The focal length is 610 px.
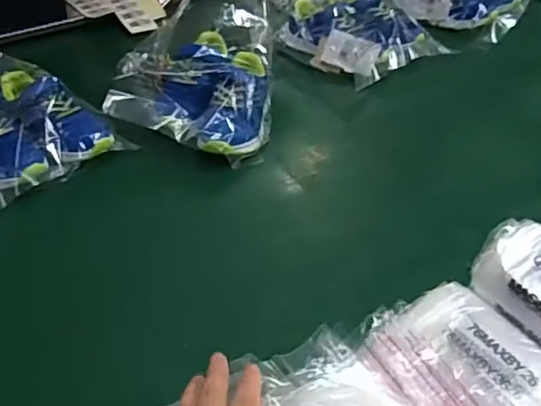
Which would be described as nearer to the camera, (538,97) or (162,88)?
(162,88)

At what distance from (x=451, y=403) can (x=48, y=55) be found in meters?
0.822

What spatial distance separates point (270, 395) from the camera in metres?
0.460

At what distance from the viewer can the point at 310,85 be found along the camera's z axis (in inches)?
34.92

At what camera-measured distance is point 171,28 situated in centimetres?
88.4

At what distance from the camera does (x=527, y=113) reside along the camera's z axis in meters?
0.832

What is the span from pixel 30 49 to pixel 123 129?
308mm

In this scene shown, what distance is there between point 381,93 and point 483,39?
0.257 m

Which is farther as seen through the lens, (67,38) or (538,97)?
(67,38)

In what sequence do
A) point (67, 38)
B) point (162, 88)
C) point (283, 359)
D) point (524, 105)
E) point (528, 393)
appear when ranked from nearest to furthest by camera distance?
point (528, 393)
point (283, 359)
point (162, 88)
point (524, 105)
point (67, 38)

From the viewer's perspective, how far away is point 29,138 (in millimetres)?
680

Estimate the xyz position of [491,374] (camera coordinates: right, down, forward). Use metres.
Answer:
(0.162, 0.126, 0.469)

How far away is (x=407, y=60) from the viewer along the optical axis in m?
0.902

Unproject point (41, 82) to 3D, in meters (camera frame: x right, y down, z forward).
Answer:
(-0.284, -0.149, 0.729)

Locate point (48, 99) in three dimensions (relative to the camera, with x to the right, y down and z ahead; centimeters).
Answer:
(-27.0, -12.5, 71.7)

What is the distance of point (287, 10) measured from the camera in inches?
37.49

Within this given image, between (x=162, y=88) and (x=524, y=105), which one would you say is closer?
(x=162, y=88)

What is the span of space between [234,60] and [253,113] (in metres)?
0.091

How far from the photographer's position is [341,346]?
49.4 centimetres

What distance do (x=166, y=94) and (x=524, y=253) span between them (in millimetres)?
445

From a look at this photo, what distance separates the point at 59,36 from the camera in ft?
3.216

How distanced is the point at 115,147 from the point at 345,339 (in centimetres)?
39.6

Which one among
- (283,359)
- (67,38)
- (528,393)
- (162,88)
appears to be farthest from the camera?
(67,38)
